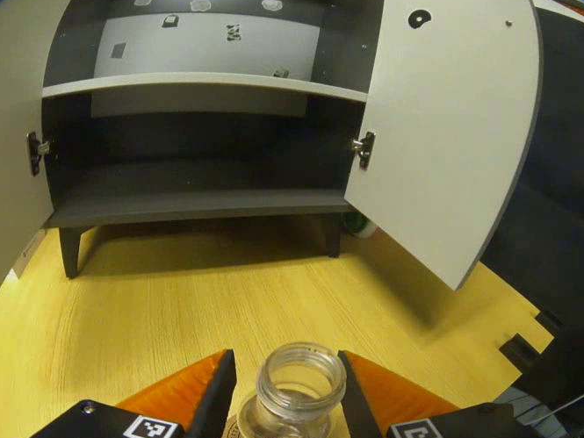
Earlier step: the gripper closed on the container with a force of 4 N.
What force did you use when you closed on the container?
4 N
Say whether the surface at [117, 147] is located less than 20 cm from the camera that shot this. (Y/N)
N.
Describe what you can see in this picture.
A gripper with orange and black fingers holds a clear container above a light wood-look surface, in front of a dark cabinet with its two white-faced doors standing open.
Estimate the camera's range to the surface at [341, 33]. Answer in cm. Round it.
44 cm.
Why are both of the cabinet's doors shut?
They aren't shut; both are open.
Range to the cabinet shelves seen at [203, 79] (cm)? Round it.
28 cm.
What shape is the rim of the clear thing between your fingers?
Its rim is round.
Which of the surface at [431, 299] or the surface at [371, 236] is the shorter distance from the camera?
The surface at [431, 299].
